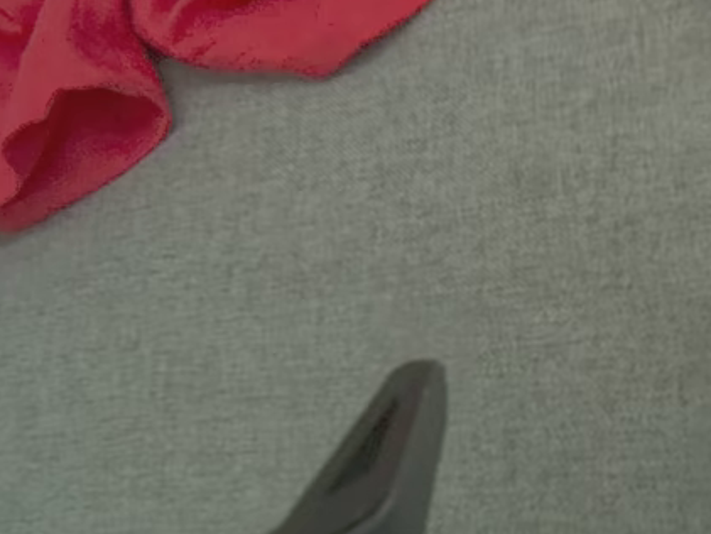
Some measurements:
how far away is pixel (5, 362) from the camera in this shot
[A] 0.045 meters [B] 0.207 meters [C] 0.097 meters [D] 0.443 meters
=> B
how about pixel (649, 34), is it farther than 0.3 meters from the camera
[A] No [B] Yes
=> A
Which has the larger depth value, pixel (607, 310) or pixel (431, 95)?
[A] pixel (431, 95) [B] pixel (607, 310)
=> A
